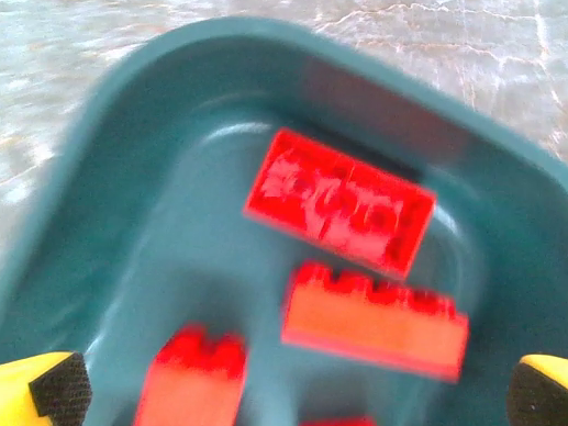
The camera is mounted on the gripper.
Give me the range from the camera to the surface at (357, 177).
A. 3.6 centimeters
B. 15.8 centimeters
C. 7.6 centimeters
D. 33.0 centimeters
B. 15.8 centimeters

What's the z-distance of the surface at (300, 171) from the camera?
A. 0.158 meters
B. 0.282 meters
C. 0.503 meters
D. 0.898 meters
A. 0.158 meters

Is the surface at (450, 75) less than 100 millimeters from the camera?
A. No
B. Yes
A. No

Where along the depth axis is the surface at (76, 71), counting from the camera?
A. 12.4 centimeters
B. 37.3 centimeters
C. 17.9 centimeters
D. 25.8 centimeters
C. 17.9 centimeters

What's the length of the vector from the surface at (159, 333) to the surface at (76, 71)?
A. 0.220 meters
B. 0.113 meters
B. 0.113 meters

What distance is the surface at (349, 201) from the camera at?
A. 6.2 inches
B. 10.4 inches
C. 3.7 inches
A. 6.2 inches

